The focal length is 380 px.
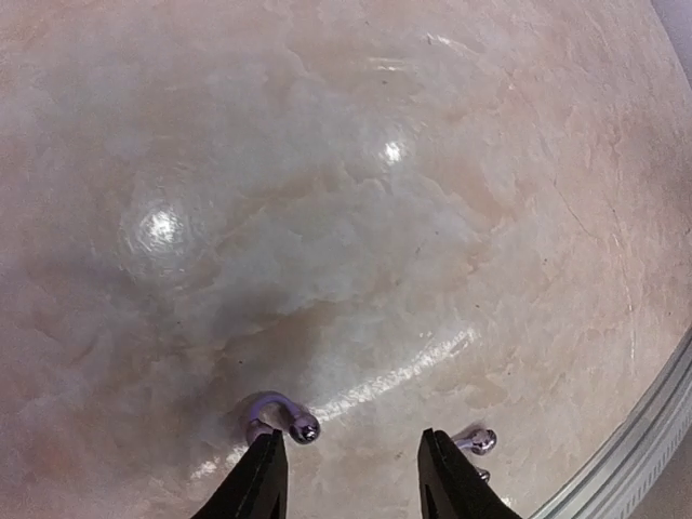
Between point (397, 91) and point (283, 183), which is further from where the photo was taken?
point (397, 91)

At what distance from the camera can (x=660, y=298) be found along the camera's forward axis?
10.27 inches

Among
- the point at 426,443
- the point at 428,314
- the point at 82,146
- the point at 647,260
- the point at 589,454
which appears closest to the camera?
the point at 426,443

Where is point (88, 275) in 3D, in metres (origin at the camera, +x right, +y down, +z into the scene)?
(-0.098, 0.006, 0.122)

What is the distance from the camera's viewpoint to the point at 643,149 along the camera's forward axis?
26.8 centimetres

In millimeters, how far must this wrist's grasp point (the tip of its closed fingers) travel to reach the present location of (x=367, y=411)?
65

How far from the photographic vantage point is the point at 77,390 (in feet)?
0.382

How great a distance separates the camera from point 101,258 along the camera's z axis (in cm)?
12.4

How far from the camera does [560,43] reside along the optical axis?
233 millimetres

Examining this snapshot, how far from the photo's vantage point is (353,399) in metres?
0.155

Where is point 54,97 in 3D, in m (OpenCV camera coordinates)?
(-0.124, -0.069, 0.118)

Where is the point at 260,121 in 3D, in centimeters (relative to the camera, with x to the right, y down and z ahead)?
(-3.6, -5.8, 14.9)

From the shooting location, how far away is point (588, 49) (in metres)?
0.250

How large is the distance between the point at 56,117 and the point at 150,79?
0.044 m

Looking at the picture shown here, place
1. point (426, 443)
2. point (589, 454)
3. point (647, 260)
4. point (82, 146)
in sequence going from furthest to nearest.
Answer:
1. point (647, 260)
2. point (589, 454)
3. point (82, 146)
4. point (426, 443)

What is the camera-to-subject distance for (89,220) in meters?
0.123

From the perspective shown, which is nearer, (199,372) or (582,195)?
(199,372)

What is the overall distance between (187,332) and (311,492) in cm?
8.8

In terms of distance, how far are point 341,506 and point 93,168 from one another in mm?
179

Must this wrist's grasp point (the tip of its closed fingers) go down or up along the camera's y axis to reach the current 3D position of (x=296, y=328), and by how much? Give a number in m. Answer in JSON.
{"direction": "up", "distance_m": 0.024}

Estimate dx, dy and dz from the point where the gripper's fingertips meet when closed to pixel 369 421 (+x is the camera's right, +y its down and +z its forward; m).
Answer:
(0.008, 0.020, 0.063)

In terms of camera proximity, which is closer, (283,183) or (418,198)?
(283,183)

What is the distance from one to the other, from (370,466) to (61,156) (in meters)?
0.188

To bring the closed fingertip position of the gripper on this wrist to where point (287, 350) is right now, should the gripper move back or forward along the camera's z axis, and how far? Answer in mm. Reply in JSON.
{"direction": "forward", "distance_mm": 53}

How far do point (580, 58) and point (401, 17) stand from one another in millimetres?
174

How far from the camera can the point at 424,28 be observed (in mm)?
184

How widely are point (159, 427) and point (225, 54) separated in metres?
0.158
